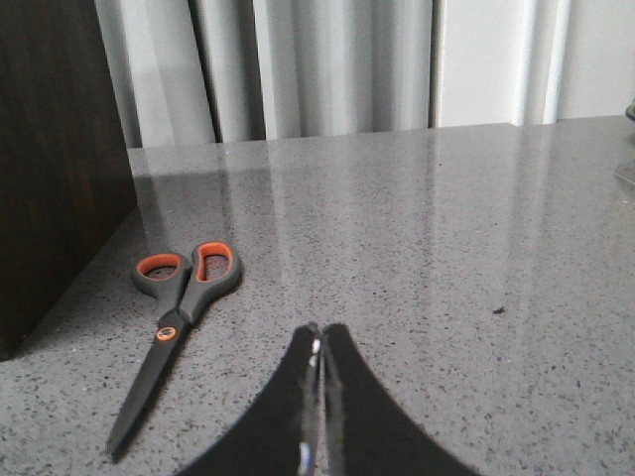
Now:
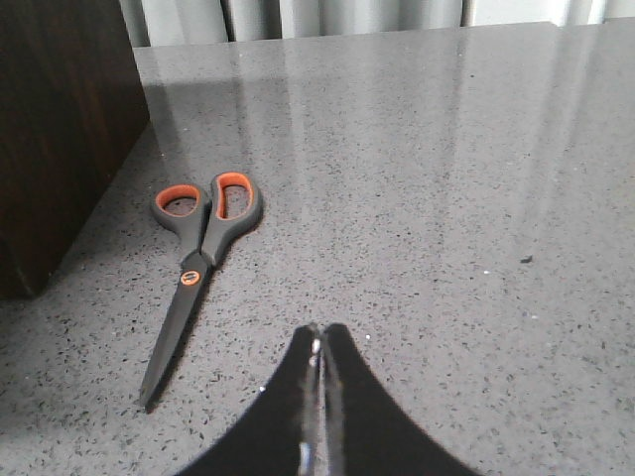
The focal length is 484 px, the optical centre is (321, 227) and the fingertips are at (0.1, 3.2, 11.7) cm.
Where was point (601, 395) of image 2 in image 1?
[580, 429]
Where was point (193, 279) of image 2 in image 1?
[169, 335]
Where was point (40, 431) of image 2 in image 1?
out of view
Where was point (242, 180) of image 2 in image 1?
[223, 250]
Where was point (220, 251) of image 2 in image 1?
[198, 310]
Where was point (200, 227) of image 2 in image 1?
[179, 289]
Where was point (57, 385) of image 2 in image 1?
[20, 439]
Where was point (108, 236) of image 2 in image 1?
[87, 302]
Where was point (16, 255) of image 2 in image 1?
out of view
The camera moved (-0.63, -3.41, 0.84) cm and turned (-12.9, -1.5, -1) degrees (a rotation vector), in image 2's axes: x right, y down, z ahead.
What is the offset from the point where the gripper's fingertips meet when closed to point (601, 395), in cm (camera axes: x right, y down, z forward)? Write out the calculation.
Same point in image 1: (580, 429)
Lens distortion: small
With the camera's turn undone = (580, 429) rotated by (12.9, 1.5, 1) degrees = (576, 316)
Shift in y = 316 − 395 = -79 px
Pixels from centre = 316 − 227 = 89 px
Depth = (focal length × move down − pixels from centre × move ahead) / shift = (484 × (-3.41) − 89 × 0.84) / (-79) = (-1650.44 − 74.76) / (-79) = -1725.2 / (-79) = 21.8 cm
Right of the camera = (x − centre x) × depth / focal length = (601 − 321) × 21.8 / 484 = 12.6 cm
Down from the camera = (y − centre y) × depth / focal length = (395 − 227) × 21.8 / 484 = 7.6 cm
From the fingertips = (right, down, depth) − fingertips = (12.6, 7.6, 21.8) − (0.1, 3.2, 11.7) = (12.5, 4.4, 10.1) cm
Between the fingers? no
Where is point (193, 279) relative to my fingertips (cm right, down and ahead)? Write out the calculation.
Same point in image 1: (169, 335)
Lens distortion: small
With the camera's turn undone = (169, 335) rotated by (12.9, 1.5, 1) degrees = (185, 221)
Shift in y = 221 − 279 = -58 px
Pixels from centre = 221 − 227 = -6 px
Depth = (focal length × move down − pixels from centre × move ahead) / shift = (484 × (-3.41) − (-6) × 0.84) / (-58) = (-1650.44 − (-5.04)) / (-58) = -1645.4 / (-58) = 28.4 cm
Right of the camera = (x − centre x) × depth / focal length = (193 − 321) × 28.4 / 484 = -7.5 cm
Down from the camera = (y − centre y) × depth / focal length = (279 − 227) × 28.4 / 484 = 3.1 cm
From the fingertips = (right, down, depth) − fingertips = (-7.5, 3.1, 28.4) − (0.1, 3.2, 11.7) = (-7.6, -0.1, 16.7) cm
Between the fingers? no
